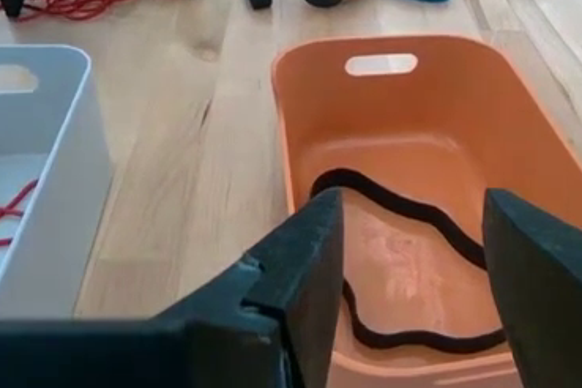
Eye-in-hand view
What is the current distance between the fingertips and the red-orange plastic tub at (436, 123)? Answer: 26 centimetres away.
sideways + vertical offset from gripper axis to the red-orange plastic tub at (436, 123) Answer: Shift 4 centimetres right and 7 centimetres down.
